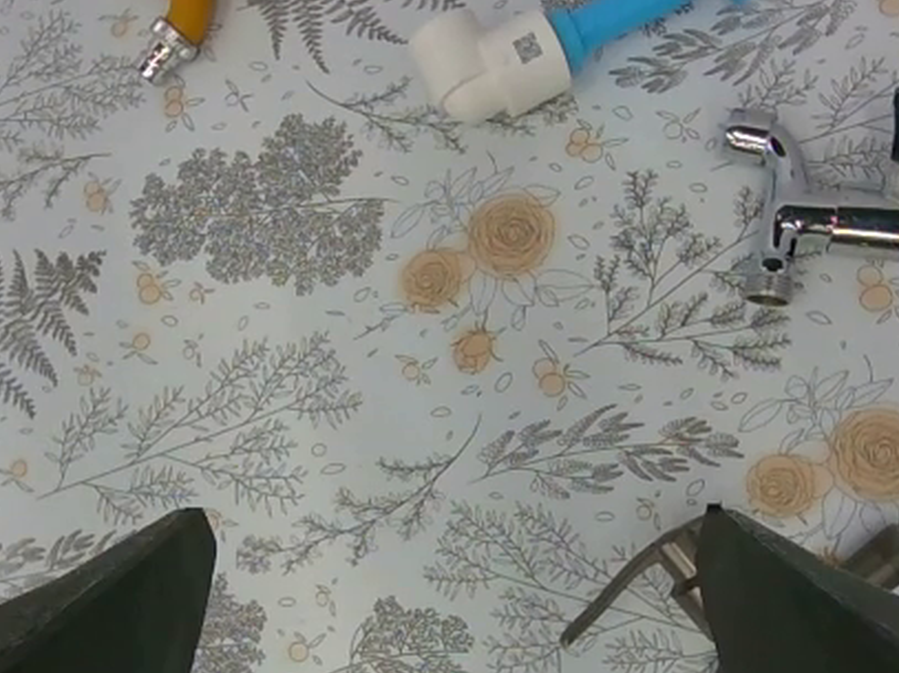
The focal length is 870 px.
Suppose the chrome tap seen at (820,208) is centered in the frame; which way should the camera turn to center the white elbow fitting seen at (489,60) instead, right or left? left
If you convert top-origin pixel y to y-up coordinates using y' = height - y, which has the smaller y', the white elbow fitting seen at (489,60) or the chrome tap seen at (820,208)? the chrome tap
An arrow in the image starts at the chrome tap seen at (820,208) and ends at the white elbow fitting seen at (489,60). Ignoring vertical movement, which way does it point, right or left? left
